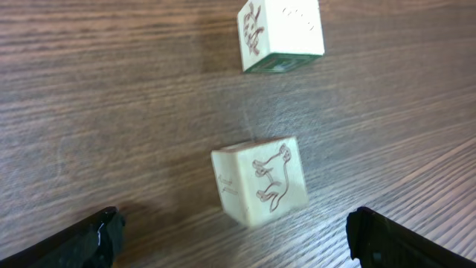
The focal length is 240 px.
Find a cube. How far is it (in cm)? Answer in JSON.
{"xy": [280, 29], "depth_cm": 10.1}
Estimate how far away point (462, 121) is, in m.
0.21
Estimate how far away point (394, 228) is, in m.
0.07
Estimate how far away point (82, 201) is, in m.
0.09
